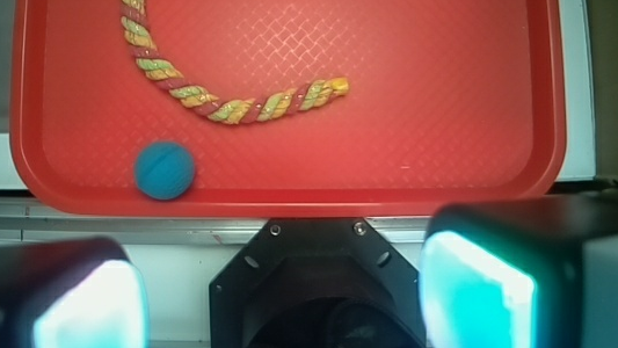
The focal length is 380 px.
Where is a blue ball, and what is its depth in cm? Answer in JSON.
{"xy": [165, 171], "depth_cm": 24.5}
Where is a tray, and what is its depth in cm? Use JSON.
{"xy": [282, 195], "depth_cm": 27.4}
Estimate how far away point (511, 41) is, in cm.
28.4
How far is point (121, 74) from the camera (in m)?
0.279
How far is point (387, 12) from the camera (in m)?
0.283
